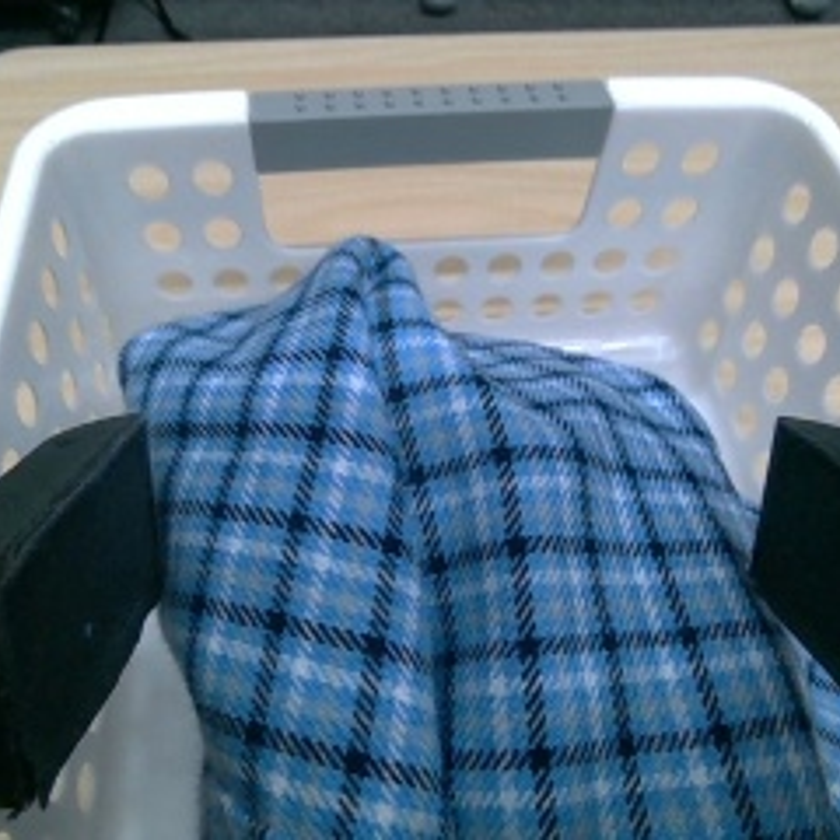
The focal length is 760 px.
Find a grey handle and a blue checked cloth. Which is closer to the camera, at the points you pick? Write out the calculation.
Grey handle: at (435, 124), depth ≈ 16.3 cm
Blue checked cloth: at (488, 659), depth ≈ 8.1 cm
Comparison: 8.1 < 16.3
Closer to the camera: blue checked cloth
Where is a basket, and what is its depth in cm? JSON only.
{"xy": [740, 274], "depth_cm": 19.0}
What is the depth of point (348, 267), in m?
0.110
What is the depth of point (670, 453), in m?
0.105
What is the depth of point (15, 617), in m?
0.064
